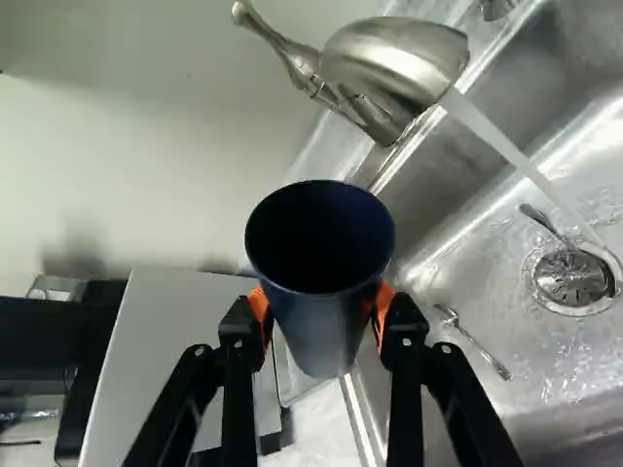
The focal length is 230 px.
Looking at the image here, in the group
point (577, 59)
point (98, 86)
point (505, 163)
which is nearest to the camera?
point (577, 59)

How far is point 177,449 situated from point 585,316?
1.564 ft

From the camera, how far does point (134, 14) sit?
282mm

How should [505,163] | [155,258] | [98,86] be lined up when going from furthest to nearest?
[155,258] → [505,163] → [98,86]

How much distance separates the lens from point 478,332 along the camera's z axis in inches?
16.07

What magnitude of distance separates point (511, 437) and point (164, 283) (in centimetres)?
66.6

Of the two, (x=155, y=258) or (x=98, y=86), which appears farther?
(x=155, y=258)

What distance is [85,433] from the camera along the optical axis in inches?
12.47

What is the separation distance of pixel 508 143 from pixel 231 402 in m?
0.230

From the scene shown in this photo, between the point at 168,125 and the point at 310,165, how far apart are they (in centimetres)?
24.9

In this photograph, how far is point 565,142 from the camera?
0.349 m

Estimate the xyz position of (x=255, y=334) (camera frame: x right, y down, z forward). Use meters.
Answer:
(-0.036, 0.051, 0.129)

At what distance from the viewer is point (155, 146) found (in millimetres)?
401

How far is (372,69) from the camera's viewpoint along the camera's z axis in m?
0.140

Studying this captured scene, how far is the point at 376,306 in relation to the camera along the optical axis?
0.512ft

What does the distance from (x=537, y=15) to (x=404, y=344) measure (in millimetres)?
391

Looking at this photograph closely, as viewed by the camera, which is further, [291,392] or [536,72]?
[291,392]

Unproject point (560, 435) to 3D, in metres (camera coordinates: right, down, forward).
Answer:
(0.318, 0.256, 0.289)

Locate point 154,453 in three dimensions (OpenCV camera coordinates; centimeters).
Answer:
(-5.7, 7.3, 7.8)

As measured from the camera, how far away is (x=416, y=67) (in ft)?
0.406

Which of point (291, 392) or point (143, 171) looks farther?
point (291, 392)

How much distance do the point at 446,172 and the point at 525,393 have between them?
359mm

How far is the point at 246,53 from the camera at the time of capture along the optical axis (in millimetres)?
341
